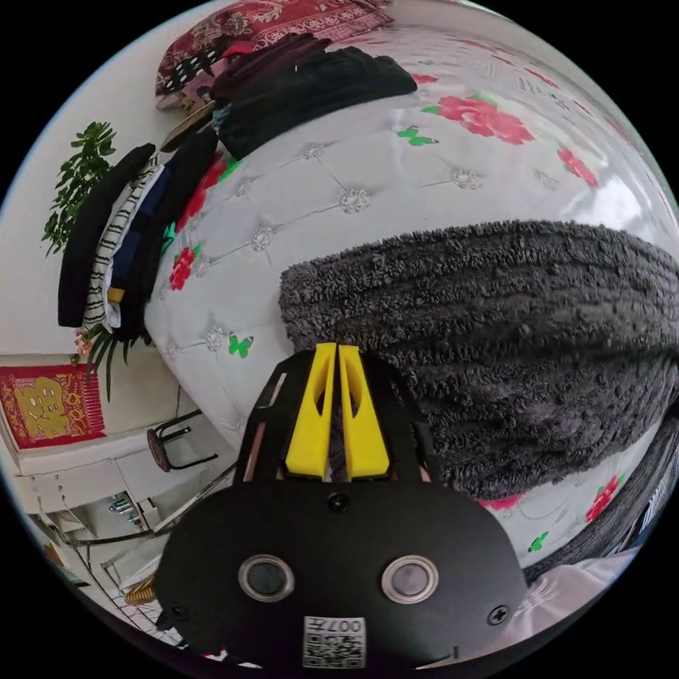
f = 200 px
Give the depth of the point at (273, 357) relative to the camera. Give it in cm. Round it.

Maybe 19 cm.

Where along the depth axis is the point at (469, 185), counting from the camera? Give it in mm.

141 mm.

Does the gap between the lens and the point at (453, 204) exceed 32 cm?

no

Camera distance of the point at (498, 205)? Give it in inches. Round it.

Around 5 in.

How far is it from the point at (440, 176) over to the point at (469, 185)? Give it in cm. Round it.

3 cm or so.

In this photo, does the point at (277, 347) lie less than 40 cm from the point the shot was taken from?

yes

